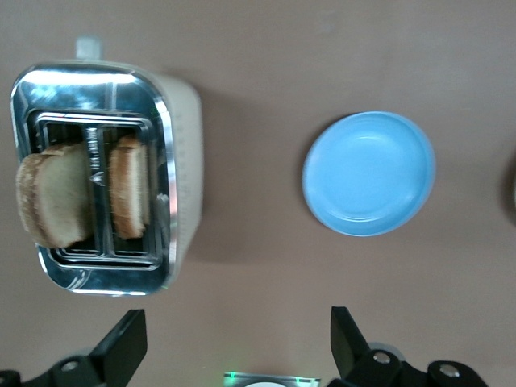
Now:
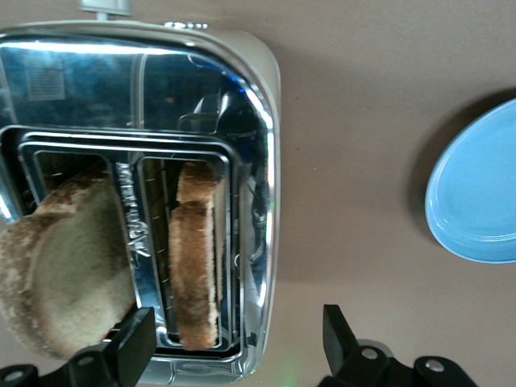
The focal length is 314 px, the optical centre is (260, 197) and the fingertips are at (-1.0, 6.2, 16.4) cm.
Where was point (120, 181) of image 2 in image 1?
[88, 139]
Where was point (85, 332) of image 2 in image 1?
[61, 231]
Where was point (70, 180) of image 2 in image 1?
[62, 143]
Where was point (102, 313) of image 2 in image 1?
[72, 226]
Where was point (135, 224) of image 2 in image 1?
[96, 164]
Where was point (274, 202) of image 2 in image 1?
[173, 155]
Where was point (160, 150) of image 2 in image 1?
[111, 122]
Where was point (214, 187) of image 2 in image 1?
[139, 145]
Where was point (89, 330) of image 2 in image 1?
[63, 231]
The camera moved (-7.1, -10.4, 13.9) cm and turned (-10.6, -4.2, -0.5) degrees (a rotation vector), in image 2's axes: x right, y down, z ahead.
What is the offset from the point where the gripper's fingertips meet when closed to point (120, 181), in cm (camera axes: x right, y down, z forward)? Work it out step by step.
In image 1: (88, 139)
Lens distortion: small
Without the rotation = (88, 139) rotated by (10.6, 4.2, 0.5) degrees = (110, 78)
Shift in y = 78 - 181 = -103 px
Pixels from centre = 78 - 197 = -119 px
Depth = (focal length × move down - pixels from centre × move ahead) / shift = (314 × (-10.4) - (-119) × 13.9) / (-103) = (-3265.6 - (-1654.1)) / (-103) = -1611.5 / (-103) = 15.6 cm
Right of the camera = (x - centre x) × depth / focal length = (120 - 260) × 15.6 / 314 = -7.0 cm
Down from the camera = (y - centre y) × depth / focal length = (181 - 197) × 15.6 / 314 = -0.8 cm
From the fingertips = (right, down, depth) - fingertips = (-7.0, -0.8, 15.6) - (-1.0, 6.2, 16.4) = (-6.0, -7.0, -0.8) cm
Is that point where the fingertips would close? no
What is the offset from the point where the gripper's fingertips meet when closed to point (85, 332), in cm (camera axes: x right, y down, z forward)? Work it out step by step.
In image 1: (61, 231)
Lens distortion: small
Without the rotation = (61, 231) rotated by (10.6, 4.2, 0.5) degrees = (92, 171)
Shift in y = 171 - 332 = -161 px
Pixels from centre = 171 - 197 = -26 px
Depth = (focal length × move down - pixels from centre × move ahead) / shift = (314 × (-10.4) - (-26) × 13.9) / (-161) = (-3265.6 - (-361.4)) / (-161) = -2904.2 / (-161) = 18.0 cm
Right of the camera ≈ -10.1 cm
Down from the camera ≈ 7.9 cm
From the fingertips = (right, down, depth) - fingertips = (-10.1, 7.9, 18.0) - (-1.0, 6.2, 16.4) = (-9.1, 1.7, 1.6) cm
Is that point where the fingertips would close? no
